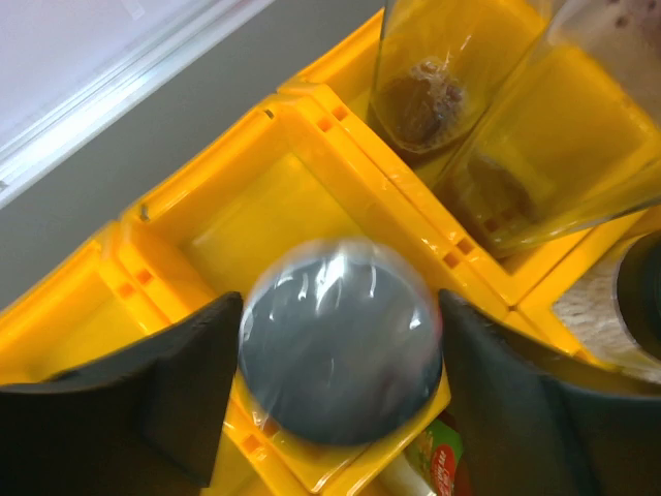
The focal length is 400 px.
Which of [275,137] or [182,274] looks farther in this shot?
[275,137]

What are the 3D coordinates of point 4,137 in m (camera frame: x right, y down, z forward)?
(-0.271, -0.091, 0.327)

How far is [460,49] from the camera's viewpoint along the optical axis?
24.3cm

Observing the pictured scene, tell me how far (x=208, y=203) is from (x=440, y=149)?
0.477 ft

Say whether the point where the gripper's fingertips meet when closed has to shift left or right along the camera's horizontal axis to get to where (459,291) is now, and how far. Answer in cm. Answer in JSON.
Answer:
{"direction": "right", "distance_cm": 5.7}

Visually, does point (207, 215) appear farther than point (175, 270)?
Yes

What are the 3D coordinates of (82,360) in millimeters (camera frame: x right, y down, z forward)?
(-160, 70, 252)

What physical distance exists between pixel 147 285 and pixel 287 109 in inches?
4.47

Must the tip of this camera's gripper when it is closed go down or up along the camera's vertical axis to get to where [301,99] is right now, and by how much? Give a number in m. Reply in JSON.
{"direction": "up", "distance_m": 0.094}

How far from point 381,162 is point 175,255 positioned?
13.8 cm

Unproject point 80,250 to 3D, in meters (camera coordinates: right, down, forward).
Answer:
(-0.143, 0.001, 0.224)

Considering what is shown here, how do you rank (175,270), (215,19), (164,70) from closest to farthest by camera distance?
(175,270) < (164,70) < (215,19)

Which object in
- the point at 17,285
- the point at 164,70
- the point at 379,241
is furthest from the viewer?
the point at 164,70

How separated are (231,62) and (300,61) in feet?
0.163

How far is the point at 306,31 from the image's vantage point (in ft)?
0.968

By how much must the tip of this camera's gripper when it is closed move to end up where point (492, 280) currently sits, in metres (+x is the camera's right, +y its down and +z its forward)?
(0.071, -0.005, 0.035)

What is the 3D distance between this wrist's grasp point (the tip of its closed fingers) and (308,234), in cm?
12.0

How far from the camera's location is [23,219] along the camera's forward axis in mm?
273

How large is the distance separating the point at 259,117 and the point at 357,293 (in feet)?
0.508

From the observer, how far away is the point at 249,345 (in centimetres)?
11.7

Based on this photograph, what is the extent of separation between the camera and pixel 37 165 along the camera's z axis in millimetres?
286

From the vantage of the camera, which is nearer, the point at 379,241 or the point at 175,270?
the point at 175,270

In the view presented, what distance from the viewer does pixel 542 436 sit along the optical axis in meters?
0.070

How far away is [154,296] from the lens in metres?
0.184

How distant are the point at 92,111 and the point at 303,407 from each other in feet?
0.969

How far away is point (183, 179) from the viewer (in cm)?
23.3

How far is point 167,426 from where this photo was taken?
0.281ft
